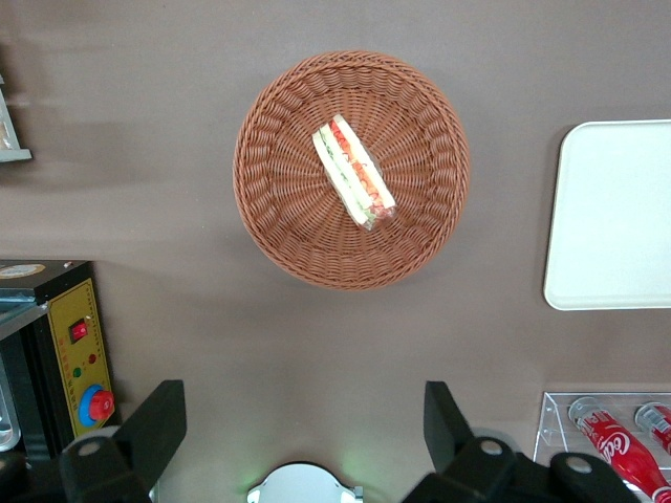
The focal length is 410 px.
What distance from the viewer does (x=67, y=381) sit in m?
0.54

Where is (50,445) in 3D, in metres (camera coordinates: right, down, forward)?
(-0.380, 0.250, 0.535)

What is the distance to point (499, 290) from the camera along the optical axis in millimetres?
600

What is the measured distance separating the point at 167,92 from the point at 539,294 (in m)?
0.59

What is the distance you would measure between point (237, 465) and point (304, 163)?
1.740ft

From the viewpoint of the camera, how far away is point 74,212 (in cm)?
57.7

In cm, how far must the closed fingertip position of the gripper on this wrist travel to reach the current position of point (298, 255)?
40.0

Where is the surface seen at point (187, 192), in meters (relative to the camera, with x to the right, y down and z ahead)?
(-0.211, -0.090, 0.566)

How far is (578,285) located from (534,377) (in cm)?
16.3

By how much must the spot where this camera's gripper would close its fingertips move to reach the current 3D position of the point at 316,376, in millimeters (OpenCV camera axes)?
(-23, 139, 485)

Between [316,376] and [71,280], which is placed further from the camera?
[316,376]

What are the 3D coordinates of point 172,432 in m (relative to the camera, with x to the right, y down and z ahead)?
(-0.056, 0.060, 0.137)

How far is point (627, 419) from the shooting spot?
64.5 cm

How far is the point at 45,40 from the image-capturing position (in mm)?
513

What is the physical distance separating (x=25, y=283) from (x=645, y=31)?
82.4cm

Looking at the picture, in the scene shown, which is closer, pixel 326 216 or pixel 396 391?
pixel 326 216

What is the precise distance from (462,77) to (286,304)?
395mm

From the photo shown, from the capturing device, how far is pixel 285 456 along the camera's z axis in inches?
27.41

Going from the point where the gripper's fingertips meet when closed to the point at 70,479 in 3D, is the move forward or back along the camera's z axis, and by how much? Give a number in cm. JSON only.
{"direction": "back", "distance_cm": 7.1}

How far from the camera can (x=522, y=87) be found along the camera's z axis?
519mm

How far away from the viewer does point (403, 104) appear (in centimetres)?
51.1

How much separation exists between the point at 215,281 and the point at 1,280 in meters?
0.26

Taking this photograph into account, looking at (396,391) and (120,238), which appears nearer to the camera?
(120,238)

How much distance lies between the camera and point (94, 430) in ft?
1.95

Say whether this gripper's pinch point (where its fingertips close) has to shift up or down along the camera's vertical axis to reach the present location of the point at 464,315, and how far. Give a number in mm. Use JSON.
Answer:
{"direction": "down", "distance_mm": 37}
